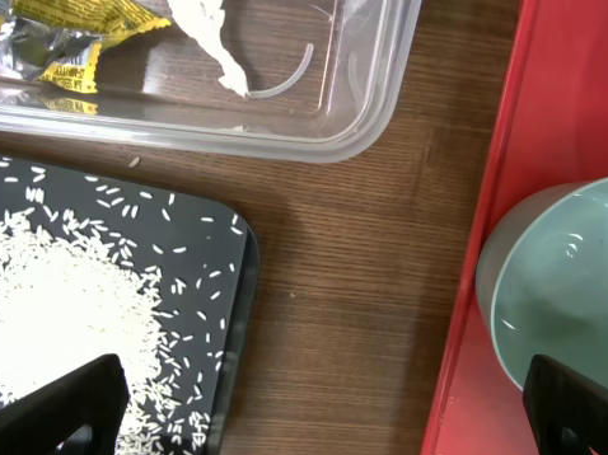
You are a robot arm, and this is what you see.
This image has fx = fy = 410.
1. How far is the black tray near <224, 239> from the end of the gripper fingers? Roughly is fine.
I estimate 13 centimeters.
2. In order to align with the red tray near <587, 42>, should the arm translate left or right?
I'm going with right.
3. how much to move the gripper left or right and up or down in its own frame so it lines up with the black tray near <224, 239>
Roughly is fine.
It's 5 centimeters left and 3 centimeters down in the gripper's frame.
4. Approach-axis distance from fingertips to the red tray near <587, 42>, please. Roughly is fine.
Roughly 16 centimeters ahead of the tips.
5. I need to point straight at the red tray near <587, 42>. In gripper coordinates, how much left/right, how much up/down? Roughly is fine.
The in-plane displacement from the gripper axis to the red tray near <587, 42> amounts to 13 centimeters right and 7 centimeters up.
